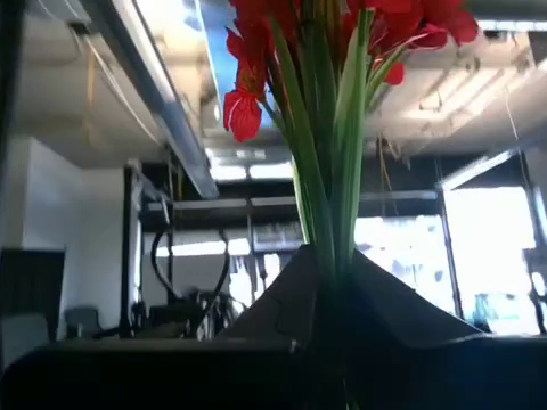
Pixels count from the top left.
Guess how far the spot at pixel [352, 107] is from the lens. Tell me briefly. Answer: The z-distance from the camera to the spot at pixel [352, 107] is 4.0 inches.
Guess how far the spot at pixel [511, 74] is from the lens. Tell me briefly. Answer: The z-distance from the camera to the spot at pixel [511, 74] is 135.3 inches.
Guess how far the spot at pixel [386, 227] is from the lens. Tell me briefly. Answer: The z-distance from the camera to the spot at pixel [386, 227] is 180.6 inches.
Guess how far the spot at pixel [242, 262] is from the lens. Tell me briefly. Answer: The z-distance from the camera to the spot at pixel [242, 262] is 176.3 inches.
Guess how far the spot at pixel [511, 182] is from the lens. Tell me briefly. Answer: The z-distance from the camera to the spot at pixel [511, 182] is 171.8 inches.
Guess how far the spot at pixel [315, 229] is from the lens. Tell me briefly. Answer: The z-distance from the camera to the spot at pixel [315, 229] is 3.8 inches.
